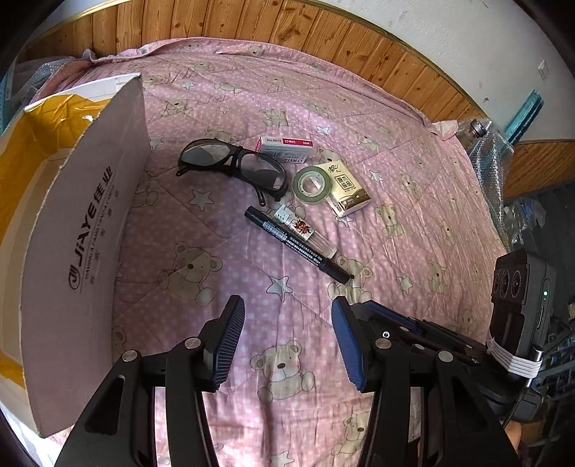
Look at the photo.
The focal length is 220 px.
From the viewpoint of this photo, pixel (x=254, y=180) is 24.4 cm away.
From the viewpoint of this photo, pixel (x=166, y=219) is 21.2 cm away.
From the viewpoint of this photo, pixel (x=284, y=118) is 34.6 cm away.
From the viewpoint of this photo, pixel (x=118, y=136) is 13.8 cm away.
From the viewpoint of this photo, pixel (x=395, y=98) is 53.9 cm away.
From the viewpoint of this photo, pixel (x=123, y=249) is 18.3 cm away.
